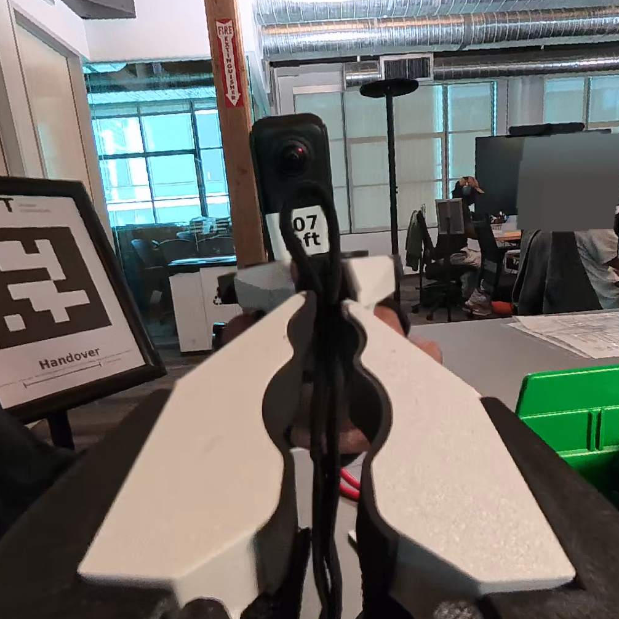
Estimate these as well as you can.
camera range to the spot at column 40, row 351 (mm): 615
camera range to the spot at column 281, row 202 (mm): 300
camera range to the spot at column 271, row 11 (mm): 4381
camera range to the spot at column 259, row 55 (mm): 4724
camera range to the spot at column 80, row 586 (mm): 62
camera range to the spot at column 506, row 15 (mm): 4685
